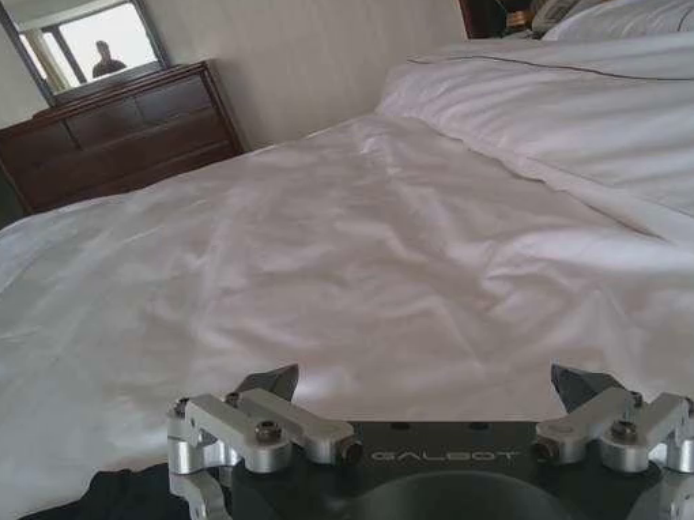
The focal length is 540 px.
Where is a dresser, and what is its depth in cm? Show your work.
Position in the image: (154, 127)
Edges: (7, 178), (222, 105)
Size in the image = √((222 − 7)² + (178 − 105)²) = 227 px
True size ≈ 112.9 cm
Depth = focal length × true size / size in the image = 540 × 112.9 / 227 = 268.6 cm
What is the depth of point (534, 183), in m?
0.703
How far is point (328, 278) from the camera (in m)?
0.610
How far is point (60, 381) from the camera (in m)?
0.563
